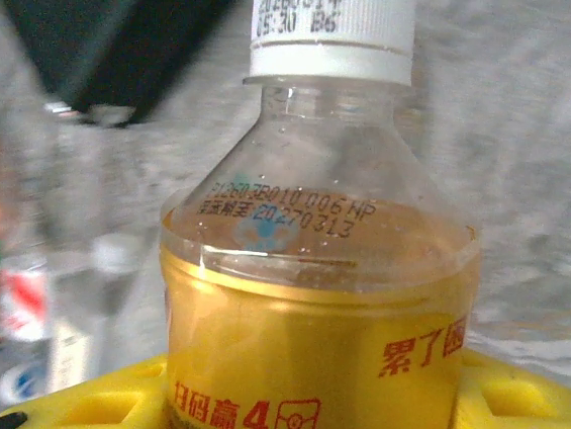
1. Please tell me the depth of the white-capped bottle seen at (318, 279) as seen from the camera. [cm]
5.4
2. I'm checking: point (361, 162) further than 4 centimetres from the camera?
yep
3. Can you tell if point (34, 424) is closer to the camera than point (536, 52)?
yep
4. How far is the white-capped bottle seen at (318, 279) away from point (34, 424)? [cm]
5.0
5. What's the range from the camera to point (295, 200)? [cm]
6.4
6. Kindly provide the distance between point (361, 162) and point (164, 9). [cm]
18.8
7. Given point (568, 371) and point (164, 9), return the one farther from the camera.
point (164, 9)
